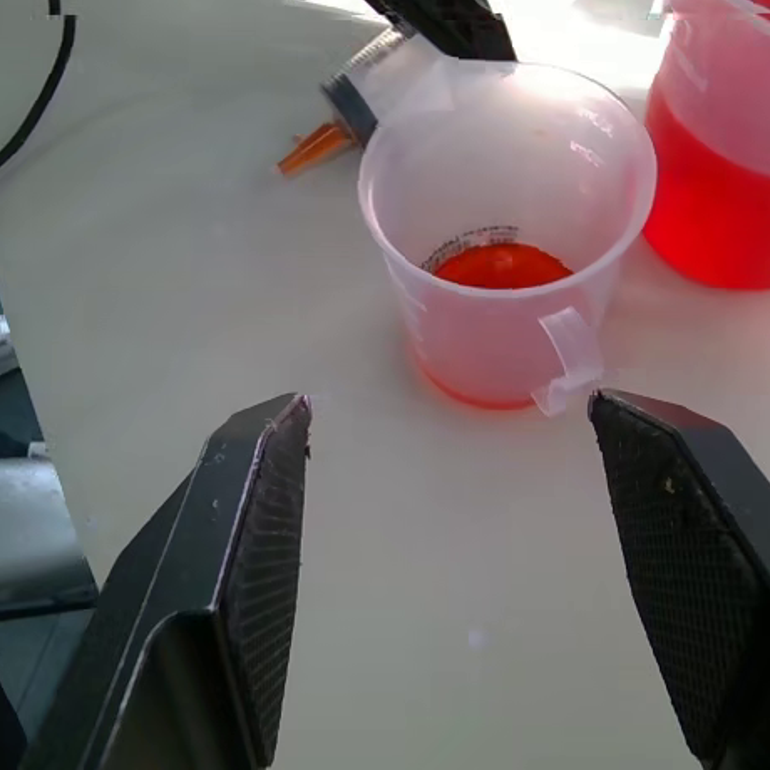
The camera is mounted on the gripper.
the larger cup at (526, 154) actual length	105 millimeters.
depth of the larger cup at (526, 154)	212 millimeters.
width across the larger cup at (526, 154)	72 millimeters.
